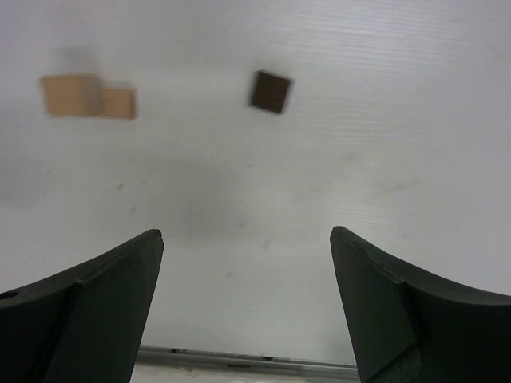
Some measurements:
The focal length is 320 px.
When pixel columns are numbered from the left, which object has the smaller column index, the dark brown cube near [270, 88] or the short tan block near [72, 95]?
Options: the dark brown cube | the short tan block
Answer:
the short tan block
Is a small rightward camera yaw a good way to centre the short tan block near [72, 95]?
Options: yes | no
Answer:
no
